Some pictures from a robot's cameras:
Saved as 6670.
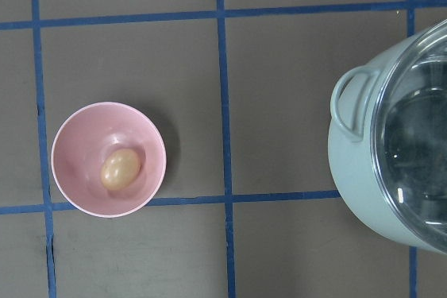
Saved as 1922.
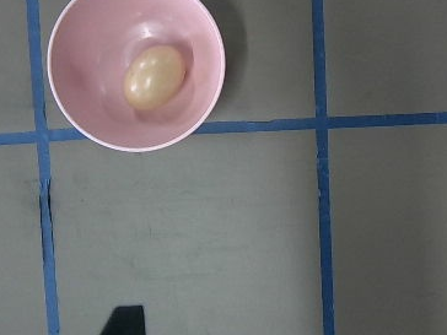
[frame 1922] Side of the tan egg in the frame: left.
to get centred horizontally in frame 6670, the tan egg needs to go right.
